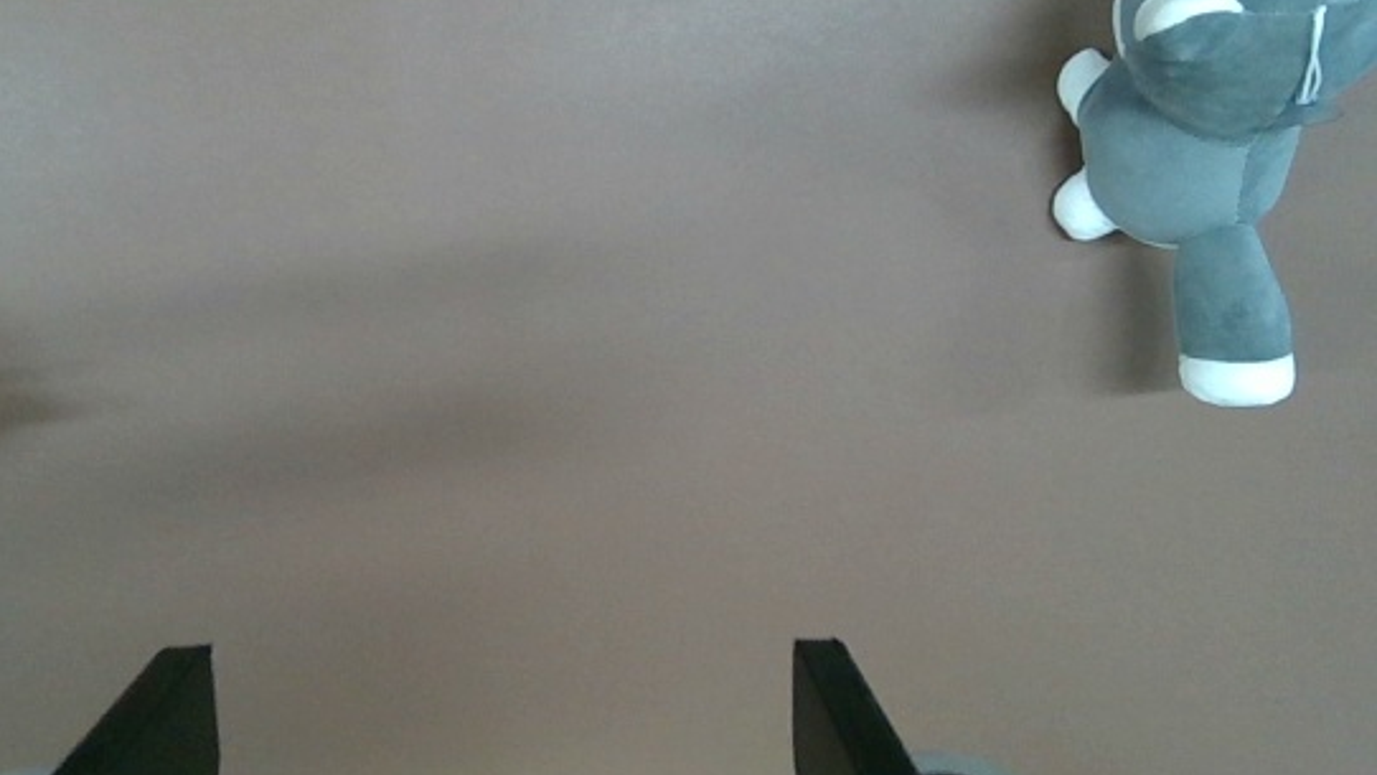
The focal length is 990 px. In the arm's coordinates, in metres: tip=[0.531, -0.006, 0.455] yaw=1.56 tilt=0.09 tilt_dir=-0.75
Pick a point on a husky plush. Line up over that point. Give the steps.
Husky plush: pixel (1243, 16)
Where the gripper would land: (588, 265)
Gap right in the image ≈ 0.295 m
Gap up in the image ≈ 0.131 m
Image right, in the arm's axes = (cos(yaw), sin(yaw)) = (cos(1.56), sin(1.56)) = (0.011, 1.000)
Image up, in the arm's axes = (-sin(yaw), cos(yaw)) = (-1.000, 0.011)
Move = gap right × image right + gap up × image up = 0.295 × (0.011, 1.000) + 0.131 × (-1.000, 0.011) = (-0.128, 0.296) m
New position = tip + move = (0.531, -0.006) + (-0.128, 0.296) = (0.403, 0.290) m
Distance to move = √((-0.128)² + 0.296²) = 0.322 m
Lined up before moving (within 0.02 m)? 0.322 ≥ 0.02, so no
